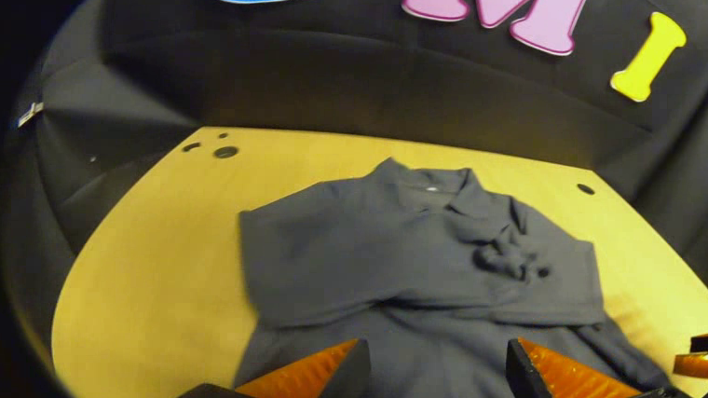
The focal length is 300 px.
The surface at x=456, y=20 and the grey button-up shirt @ x=415, y=281 are 0.50 m apart.
Along the camera's viewing axis, the grey button-up shirt @ x=415, y=281 is 0.32 m out.
In camera coordinates, the surface at x=645, y=234 has a depth of 0.45 m.
Judging by eye, the surface at x=478, y=153 is 0.66 m from the camera.
The surface at x=580, y=57 sits 0.43 m from the camera.
The image puts the surface at x=322, y=185 at a depth of 0.48 m.
The segment joining the surface at x=580, y=57 and the surface at x=259, y=245 has a length of 0.71 m.
